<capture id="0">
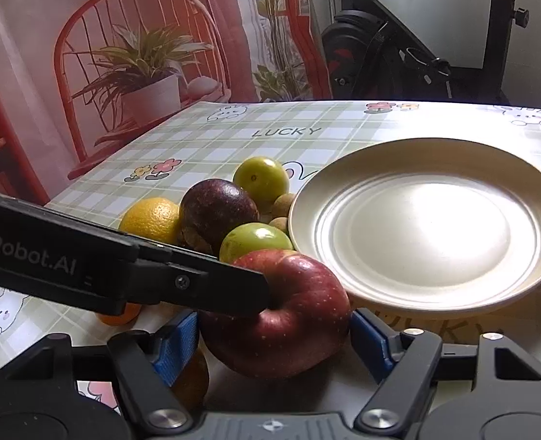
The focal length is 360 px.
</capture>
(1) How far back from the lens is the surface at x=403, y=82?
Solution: 1130 mm
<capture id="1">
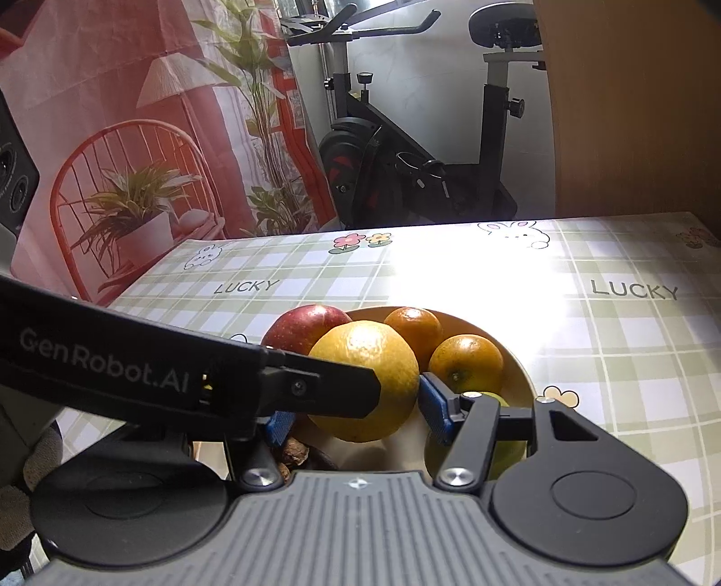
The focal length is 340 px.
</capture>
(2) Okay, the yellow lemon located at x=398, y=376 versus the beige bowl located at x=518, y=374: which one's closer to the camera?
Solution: the yellow lemon
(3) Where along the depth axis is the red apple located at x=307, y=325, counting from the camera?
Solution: 196 mm
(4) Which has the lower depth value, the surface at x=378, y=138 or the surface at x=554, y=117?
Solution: the surface at x=554, y=117
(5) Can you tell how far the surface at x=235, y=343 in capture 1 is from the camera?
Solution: 59 mm
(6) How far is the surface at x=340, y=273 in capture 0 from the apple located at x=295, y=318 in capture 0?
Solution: 99 mm
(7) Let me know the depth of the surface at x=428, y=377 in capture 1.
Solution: 127 mm
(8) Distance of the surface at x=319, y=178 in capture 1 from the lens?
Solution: 1179 mm
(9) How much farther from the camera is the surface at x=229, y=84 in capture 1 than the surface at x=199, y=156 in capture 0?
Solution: 285 mm
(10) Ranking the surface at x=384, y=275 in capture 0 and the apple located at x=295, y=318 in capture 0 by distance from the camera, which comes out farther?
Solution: the surface at x=384, y=275 in capture 0
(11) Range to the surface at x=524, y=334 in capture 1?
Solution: 223 mm
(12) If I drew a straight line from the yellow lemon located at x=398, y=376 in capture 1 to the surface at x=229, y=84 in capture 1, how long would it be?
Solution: 959 mm
